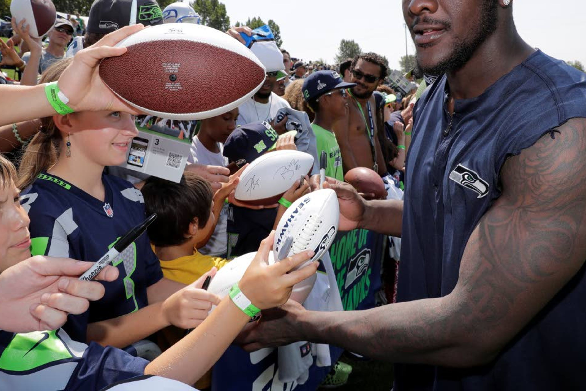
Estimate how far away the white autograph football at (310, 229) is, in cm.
183.3
